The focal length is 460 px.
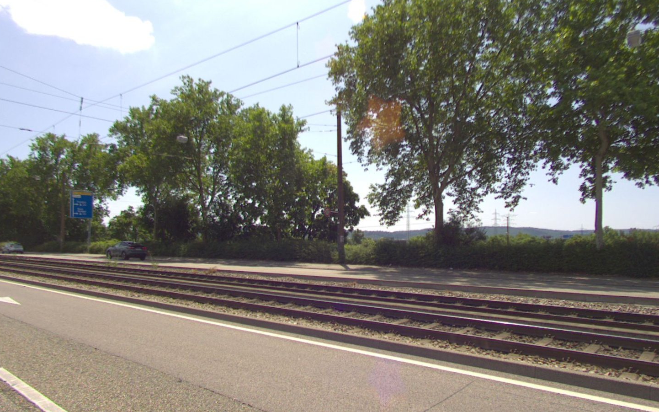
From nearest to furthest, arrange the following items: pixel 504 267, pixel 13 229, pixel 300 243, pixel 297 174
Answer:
pixel 504 267 < pixel 300 243 < pixel 297 174 < pixel 13 229

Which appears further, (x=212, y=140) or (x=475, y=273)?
(x=212, y=140)

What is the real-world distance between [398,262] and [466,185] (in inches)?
264

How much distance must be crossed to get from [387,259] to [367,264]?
150cm

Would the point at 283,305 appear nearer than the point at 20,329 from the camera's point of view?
No

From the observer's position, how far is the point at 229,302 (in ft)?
38.5

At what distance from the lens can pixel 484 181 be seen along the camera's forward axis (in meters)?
30.2

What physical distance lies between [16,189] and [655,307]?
72537 mm

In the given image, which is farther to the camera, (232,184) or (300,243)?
(232,184)

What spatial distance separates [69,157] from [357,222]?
1849 inches

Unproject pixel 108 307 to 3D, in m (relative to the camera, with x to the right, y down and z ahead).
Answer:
(-5.00, 2.24, 10.21)

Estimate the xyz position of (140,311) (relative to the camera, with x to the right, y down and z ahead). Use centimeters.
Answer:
(-398, 217, 953)

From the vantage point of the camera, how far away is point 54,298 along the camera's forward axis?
39.3ft

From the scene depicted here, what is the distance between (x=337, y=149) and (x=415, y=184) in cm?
638

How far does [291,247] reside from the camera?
1398 inches

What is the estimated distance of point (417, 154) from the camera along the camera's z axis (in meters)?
29.2

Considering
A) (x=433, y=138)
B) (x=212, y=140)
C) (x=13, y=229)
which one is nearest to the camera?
(x=433, y=138)

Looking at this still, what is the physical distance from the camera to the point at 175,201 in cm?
5511

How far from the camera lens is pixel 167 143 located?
135 ft

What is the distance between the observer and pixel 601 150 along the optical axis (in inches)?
914

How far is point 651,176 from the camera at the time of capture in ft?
81.6

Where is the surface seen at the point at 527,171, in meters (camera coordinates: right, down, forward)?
(11.50, -1.92, 26.54)

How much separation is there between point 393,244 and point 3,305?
22.8 m
